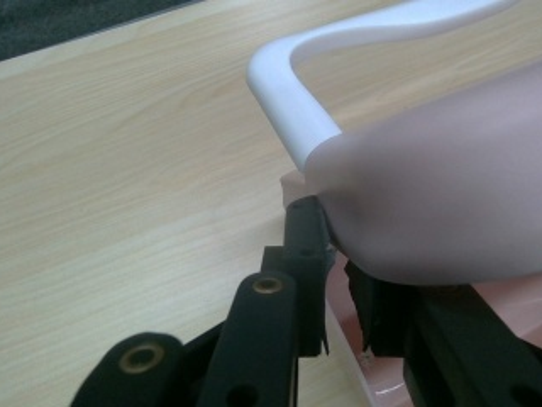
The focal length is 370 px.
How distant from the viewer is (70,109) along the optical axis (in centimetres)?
36.8

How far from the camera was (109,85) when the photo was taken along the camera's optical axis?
37.5cm

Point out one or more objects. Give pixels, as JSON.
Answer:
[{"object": "white handle", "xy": [297, 109]}]

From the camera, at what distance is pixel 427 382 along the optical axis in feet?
0.222

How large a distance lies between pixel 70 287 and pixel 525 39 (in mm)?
517

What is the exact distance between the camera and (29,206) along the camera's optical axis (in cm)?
34.3

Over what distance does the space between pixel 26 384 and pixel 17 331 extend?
0.042 metres

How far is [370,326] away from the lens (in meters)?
0.082

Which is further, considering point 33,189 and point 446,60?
point 446,60

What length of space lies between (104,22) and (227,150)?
107.9 centimetres

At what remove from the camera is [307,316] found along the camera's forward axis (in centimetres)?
7.9

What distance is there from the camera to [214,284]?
12.63 inches

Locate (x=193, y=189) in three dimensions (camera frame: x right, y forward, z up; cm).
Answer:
(-7.0, 34.5, 1.3)

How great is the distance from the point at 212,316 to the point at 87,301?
10.6 centimetres

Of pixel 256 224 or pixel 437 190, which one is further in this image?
pixel 256 224

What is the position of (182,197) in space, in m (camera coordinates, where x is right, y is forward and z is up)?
(-0.080, 0.342, 0.005)

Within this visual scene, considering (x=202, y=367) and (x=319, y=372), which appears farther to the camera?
(x=319, y=372)

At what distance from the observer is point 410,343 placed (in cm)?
7.4
